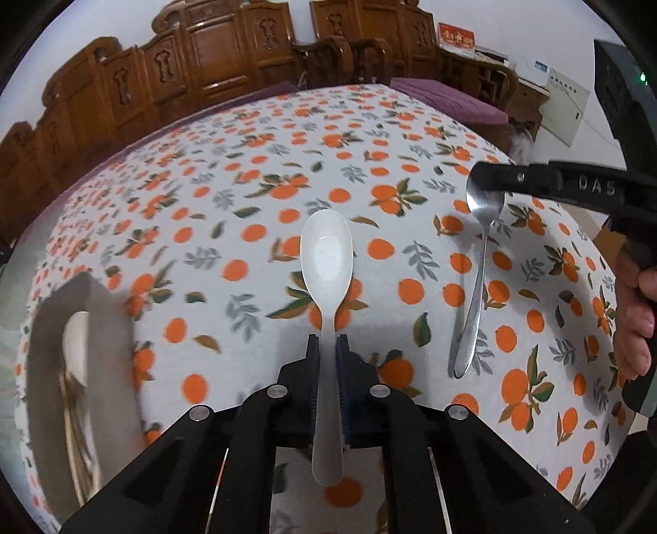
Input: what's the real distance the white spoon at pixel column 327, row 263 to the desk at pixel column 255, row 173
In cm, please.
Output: around 17.6cm
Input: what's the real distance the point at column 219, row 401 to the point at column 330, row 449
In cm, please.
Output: around 8.0cm
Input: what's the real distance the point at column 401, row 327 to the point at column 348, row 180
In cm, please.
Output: around 16.2cm
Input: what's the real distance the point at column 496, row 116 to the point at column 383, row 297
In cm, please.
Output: around 105.5cm
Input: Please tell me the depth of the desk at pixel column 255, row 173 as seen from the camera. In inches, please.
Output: around 10.5in
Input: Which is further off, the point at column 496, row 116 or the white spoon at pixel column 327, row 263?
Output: the point at column 496, row 116
